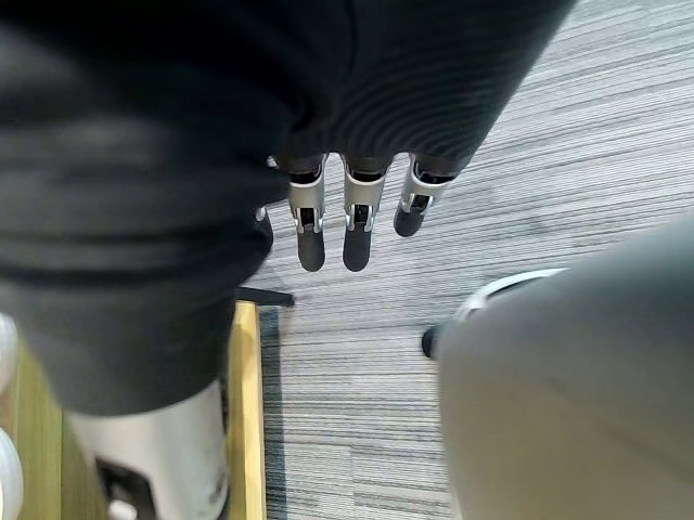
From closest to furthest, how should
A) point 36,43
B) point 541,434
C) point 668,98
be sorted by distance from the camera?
point 36,43 < point 541,434 < point 668,98

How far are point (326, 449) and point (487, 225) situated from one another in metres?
0.492

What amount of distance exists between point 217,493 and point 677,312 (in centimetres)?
15.5

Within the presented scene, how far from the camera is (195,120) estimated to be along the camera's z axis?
0.040 metres

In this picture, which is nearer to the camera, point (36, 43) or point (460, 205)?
point (36, 43)

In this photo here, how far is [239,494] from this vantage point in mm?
547

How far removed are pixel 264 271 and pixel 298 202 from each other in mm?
603

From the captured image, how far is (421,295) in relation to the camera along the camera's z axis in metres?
0.568

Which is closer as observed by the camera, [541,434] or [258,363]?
[541,434]

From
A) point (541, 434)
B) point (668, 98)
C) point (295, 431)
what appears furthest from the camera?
point (295, 431)

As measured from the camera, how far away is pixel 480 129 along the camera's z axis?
0.078 metres

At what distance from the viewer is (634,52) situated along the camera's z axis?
47.4 cm

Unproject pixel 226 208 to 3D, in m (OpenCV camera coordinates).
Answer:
(-0.017, -0.010, 0.049)

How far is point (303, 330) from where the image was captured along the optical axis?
654mm

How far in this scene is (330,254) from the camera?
25.43 inches

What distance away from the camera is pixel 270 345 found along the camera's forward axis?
681 millimetres

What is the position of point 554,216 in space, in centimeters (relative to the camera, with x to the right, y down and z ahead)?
(33.1, -8.8, 49.8)

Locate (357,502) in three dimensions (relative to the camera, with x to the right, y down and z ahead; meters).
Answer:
(0.035, 0.406, 0.580)

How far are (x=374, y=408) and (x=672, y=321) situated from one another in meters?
0.519

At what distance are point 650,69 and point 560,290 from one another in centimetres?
59.3

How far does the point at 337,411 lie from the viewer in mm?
611

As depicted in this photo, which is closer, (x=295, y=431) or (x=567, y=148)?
(x=567, y=148)

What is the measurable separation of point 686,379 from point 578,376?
36 mm
